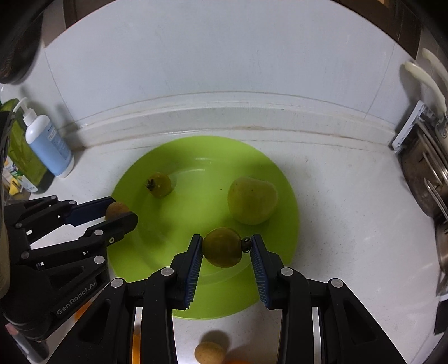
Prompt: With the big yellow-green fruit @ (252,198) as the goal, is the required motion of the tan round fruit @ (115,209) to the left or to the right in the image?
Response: right

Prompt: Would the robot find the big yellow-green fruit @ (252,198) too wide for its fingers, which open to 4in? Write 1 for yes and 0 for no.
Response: 0

